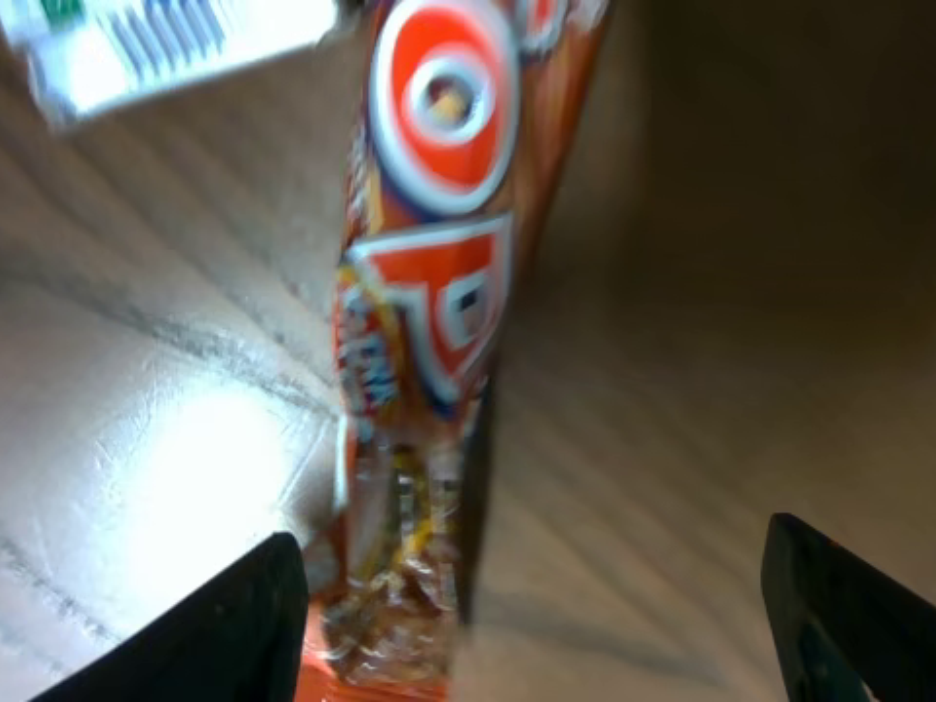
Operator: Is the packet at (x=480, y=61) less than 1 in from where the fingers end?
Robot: no
